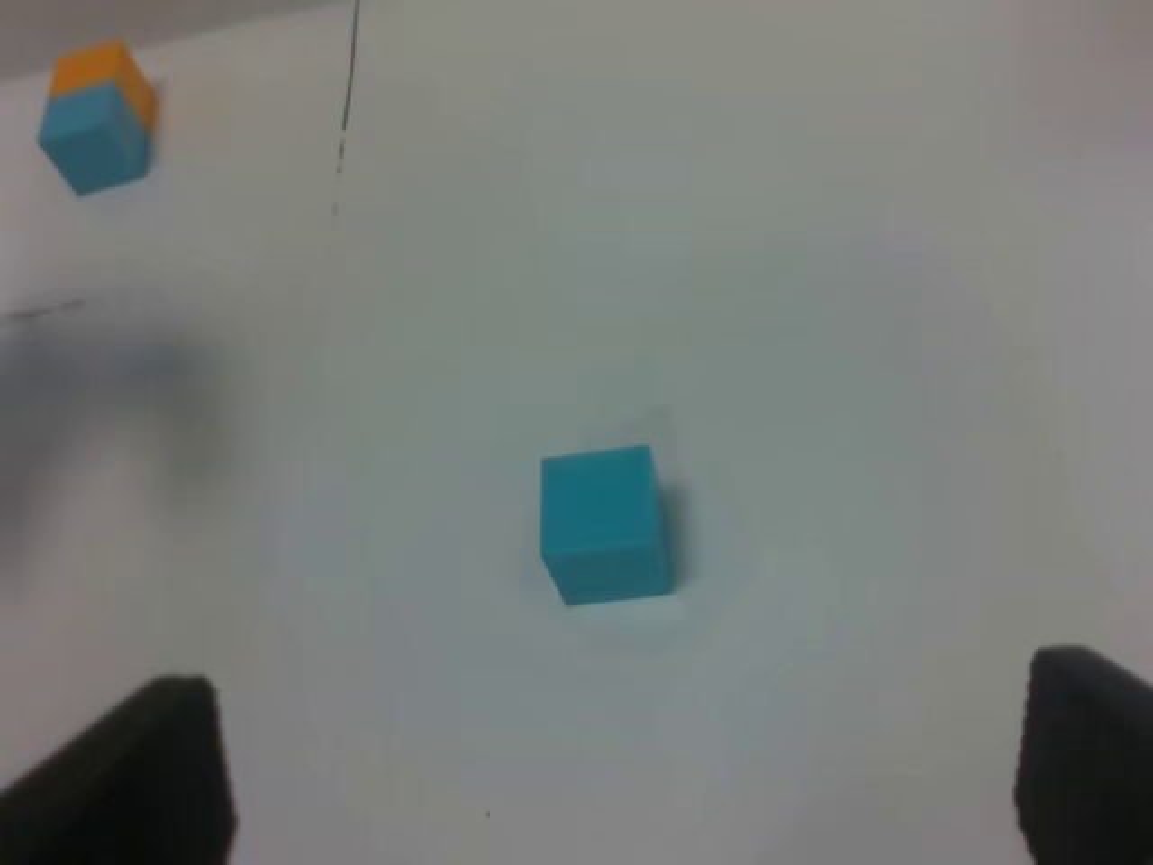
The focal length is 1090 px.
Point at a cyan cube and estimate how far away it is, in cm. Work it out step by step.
Position in the image: (606, 523)
Opposite edges: (593, 451), (613, 601)
Apparent size = sqrt((613 - 593)**2 + (601 - 451)**2) = 151 px
Physical size ~ 5.5 cm
Depth = focal length * physical size / apparent size = 1090 * 5.5 / 151 = 39.7 cm
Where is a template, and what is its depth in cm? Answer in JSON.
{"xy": [94, 118], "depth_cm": 58.2}
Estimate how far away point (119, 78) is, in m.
0.605
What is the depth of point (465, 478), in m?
0.447
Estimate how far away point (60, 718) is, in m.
0.407
